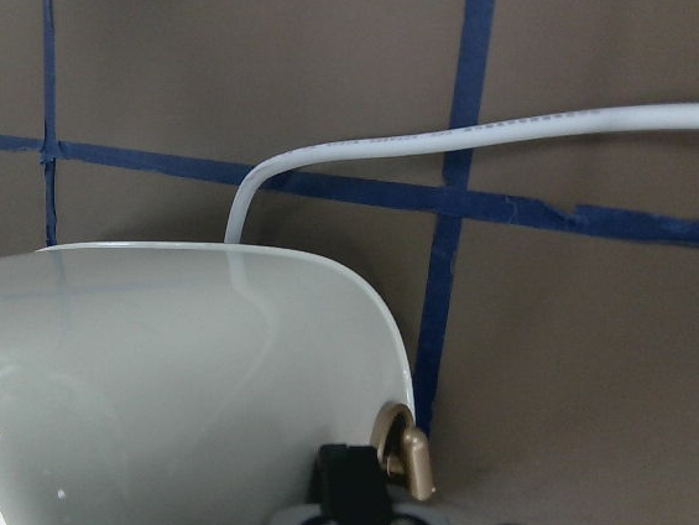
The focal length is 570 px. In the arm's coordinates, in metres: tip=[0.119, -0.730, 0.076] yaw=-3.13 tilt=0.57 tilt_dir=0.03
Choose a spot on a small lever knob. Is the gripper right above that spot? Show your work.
Small lever knob: at (407, 455)
Where the gripper would land: (408, 432)
Offset right in the picture ~ 0.002 m
Offset up in the picture ~ -0.006 m
Picture right, in the arm's axes = (cos(yaw), sin(yaw)) = (cos(-3.13), sin(-3.13)) = (-1.000, -0.012)
Picture up, in the arm's axes = (-sin(yaw), cos(yaw)) = (0.012, -1.000)
Move = offset right * picture right + offset up * picture up = 0.002 * (-1.000, -0.012) + (-0.006) * (0.012, -1.000) = (-0.002, 0.006) m
Target = tip + move = (0.119, -0.730) + (-0.002, 0.006) = (0.117, -0.724) m
Distance to move = sqrt((-0.002)**2 + 0.006**2) = 0.006 m
Lined up (within 0.02 m)? 0.006 < 0.02, so yes
